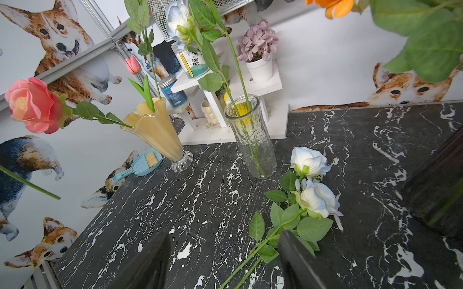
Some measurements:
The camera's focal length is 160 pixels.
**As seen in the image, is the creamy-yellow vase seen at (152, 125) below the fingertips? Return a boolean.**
false

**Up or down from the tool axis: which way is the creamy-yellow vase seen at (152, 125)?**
down

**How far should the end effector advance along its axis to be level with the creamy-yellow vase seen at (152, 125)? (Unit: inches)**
roughly 14.6 in

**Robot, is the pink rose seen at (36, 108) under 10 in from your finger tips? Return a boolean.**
false

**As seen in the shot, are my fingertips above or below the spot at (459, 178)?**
below

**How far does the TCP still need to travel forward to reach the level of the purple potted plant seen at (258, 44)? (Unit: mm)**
roughly 358 mm

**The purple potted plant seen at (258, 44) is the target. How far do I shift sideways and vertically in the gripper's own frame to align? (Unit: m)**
0.072 m right / 0.117 m up

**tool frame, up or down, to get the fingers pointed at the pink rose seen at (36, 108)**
up

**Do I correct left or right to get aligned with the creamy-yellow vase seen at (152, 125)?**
left

